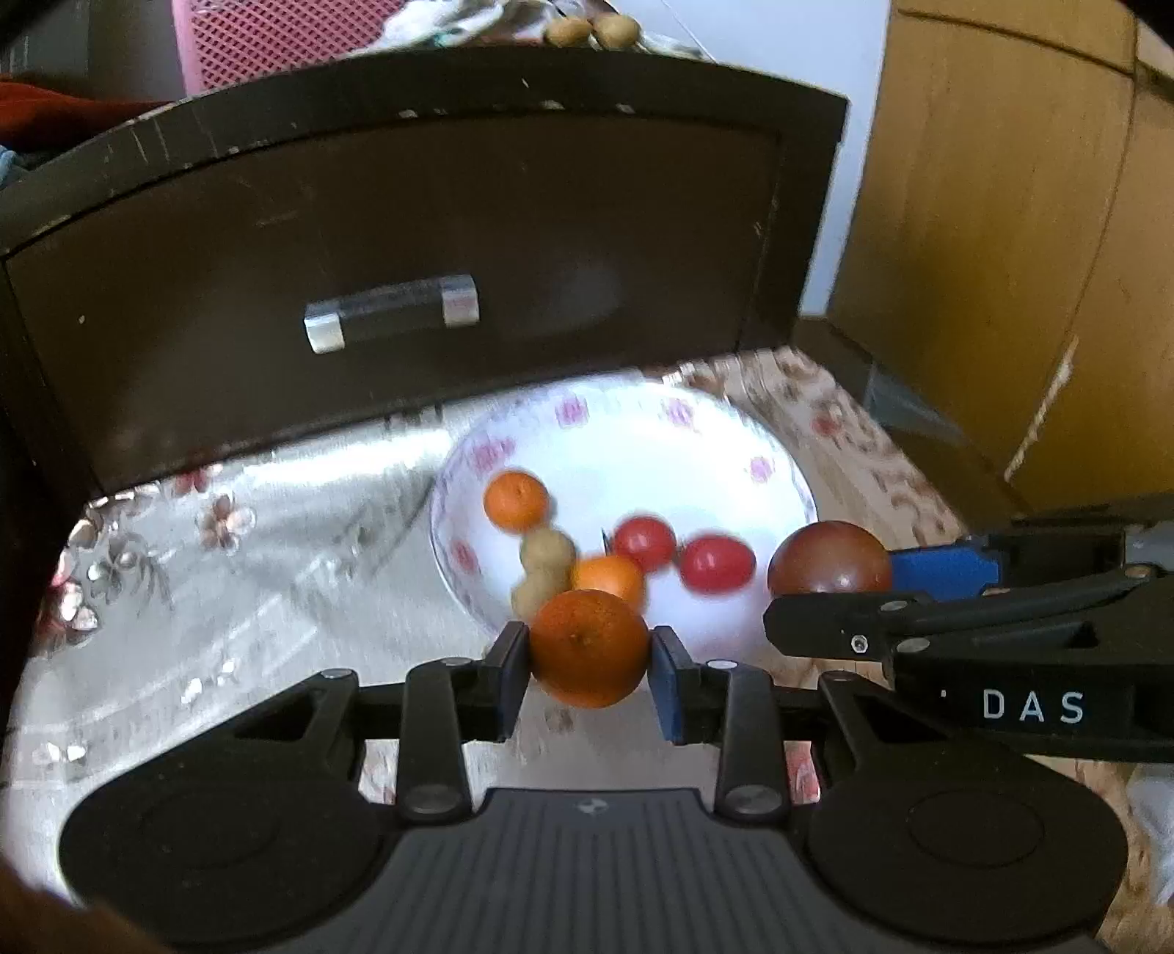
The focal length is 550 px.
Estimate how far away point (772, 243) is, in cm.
31.0
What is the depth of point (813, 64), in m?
0.554
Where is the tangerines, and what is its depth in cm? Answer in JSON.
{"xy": [517, 501], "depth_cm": 25.4}
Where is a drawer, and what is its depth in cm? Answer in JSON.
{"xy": [412, 219], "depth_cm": 23.5}
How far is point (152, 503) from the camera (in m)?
0.260
